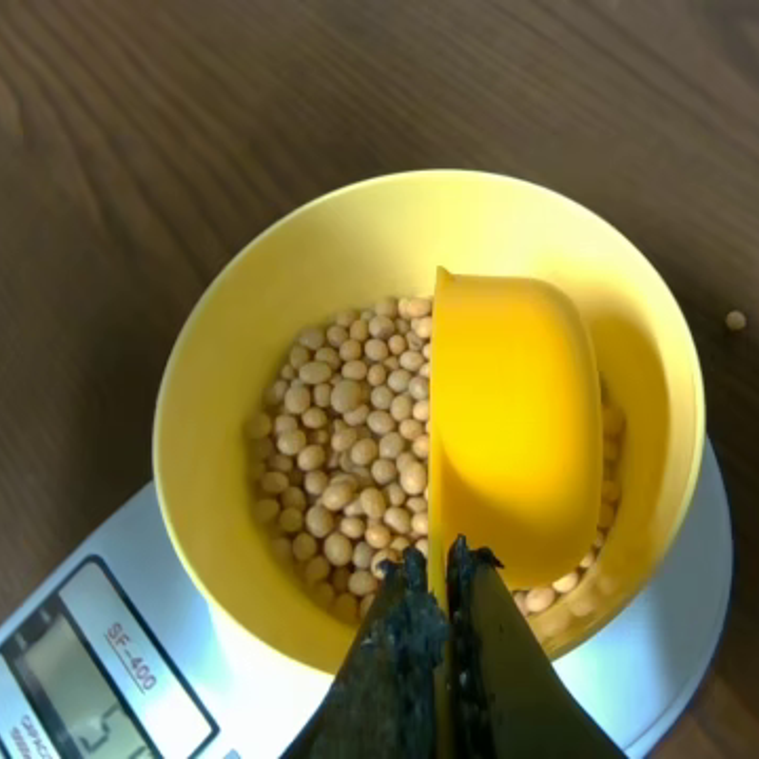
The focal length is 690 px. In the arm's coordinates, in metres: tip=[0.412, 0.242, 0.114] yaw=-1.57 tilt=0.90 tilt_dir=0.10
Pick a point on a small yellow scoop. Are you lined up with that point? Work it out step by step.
Small yellow scoop: at (515, 481)
Where the gripper would land if lowered straight down: (472, 676)
Offset right in the picture ≈ 0.015 m
Offset up in the picture ≈ 0.023 m
Picture right, in the arm's axes = (cos(yaw), sin(yaw)) = (cos(-1.57), sin(-1.57)) = (0.001, -1.000)
Picture up, in the arm's axes = (-sin(yaw), cos(yaw)) = (1.000, 0.001)
Move = offset right * picture right + offset up * picture up = 0.015 * (0.001, -1.000) + 0.023 * (1.000, 0.001) = (0.023, -0.015) m
Goal = tip + move = (0.412, 0.242) + (0.023, -0.015) = (0.435, 0.227) m
Distance to move = sqrt(0.023^2 + (-0.015)^2) = 0.027 m
Lined up (within 0.02 m)? 0.027 >= 0.02, so no
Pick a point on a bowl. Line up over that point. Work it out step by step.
Bowl: at (359, 245)
Where the gripper would land if lowered straight down: (472, 676)
Offset right in the picture ≈ -0.023 m
Offset up in the picture ≈ 0.100 m
Picture right, in the arm's axes = (cos(yaw), sin(yaw)) = (cos(-1.57), sin(-1.57)) = (0.001, -1.000)
Picture up, in the arm's axes = (-sin(yaw), cos(yaw)) = (1.000, 0.001)
Move = offset right * picture right + offset up * picture up = -0.023 * (0.001, -1.000) + 0.100 * (1.000, 0.001) = (0.100, 0.023) m
Goal = tip + move = (0.412, 0.242) + (0.100, 0.023) = (0.512, 0.265) m
Distance to move = sqrt(0.100^2 + 0.023^2) = 0.103 m
Lined up already (within 0.02 m)? 0.103 >= 0.02, so no
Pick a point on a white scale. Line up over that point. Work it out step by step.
White scale: at (102, 677)
Where the gripper would land if lowered straight down: (472, 676)
Offset right in the picture ≈ -0.106 m
Offset up in the picture ≈ -0.002 m
Picture right, in the arm's axes = (cos(yaw), sin(yaw)) = (cos(-1.57), sin(-1.57)) = (0.001, -1.000)
Picture up, in the arm's axes = (-sin(yaw), cos(yaw)) = (1.000, 0.001)
Move = offset right * picture right + offset up * picture up = -0.106 * (0.001, -1.000) + (-0.002) * (1.000, 0.001) = (-0.002, 0.106) m
Goal = tip + move = (0.412, 0.242) + (-0.002, 0.106) = (0.410, 0.348) m
Distance to move = sqrt((-0.002)^2 + 0.106^2) = 0.106 m
Lined up already (within 0.02 m)? 0.106 >= 0.02, so no
